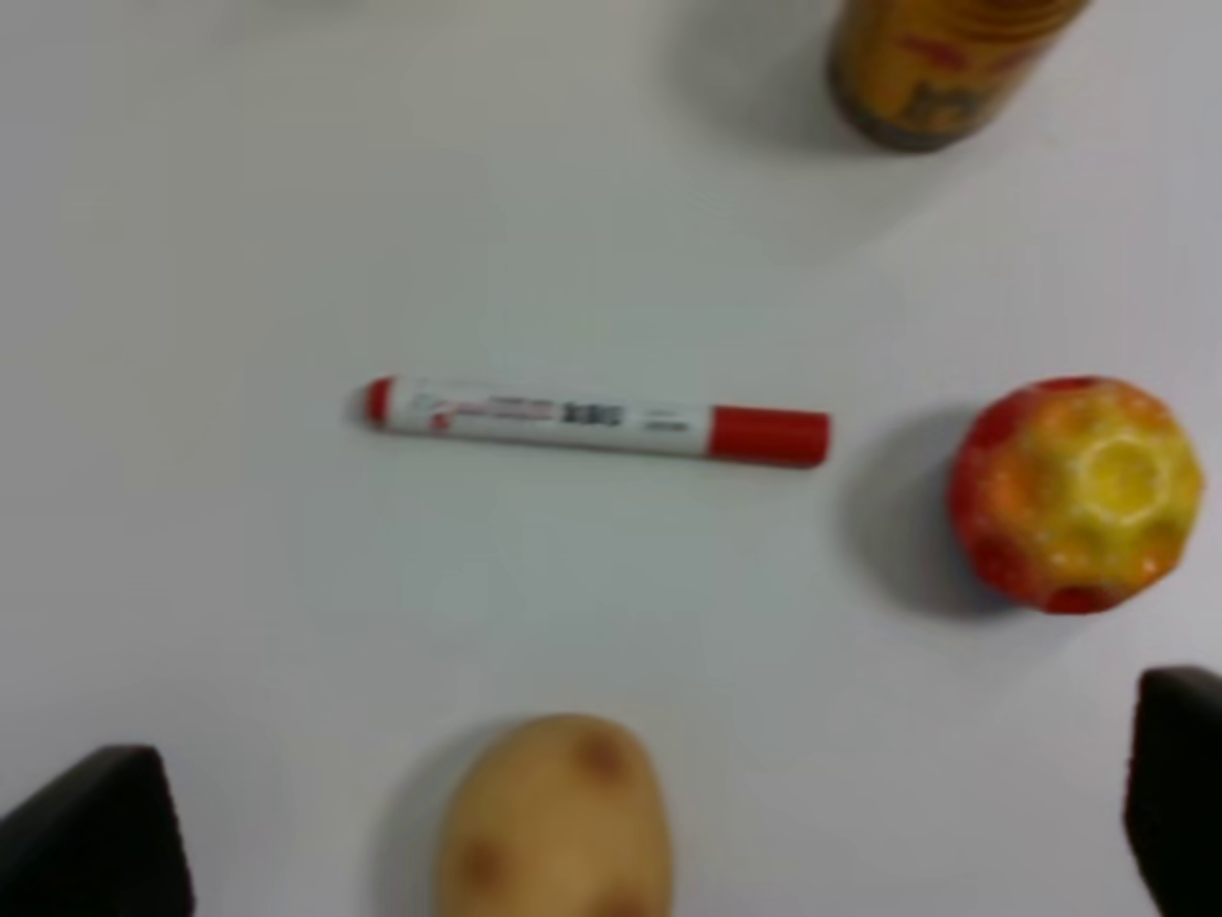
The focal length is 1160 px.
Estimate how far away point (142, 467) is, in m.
0.374
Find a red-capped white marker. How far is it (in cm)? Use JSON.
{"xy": [401, 405], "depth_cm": 36.4}
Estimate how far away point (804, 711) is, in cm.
35.8
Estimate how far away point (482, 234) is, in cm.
39.1
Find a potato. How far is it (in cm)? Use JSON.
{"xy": [554, 831], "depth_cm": 30.2}
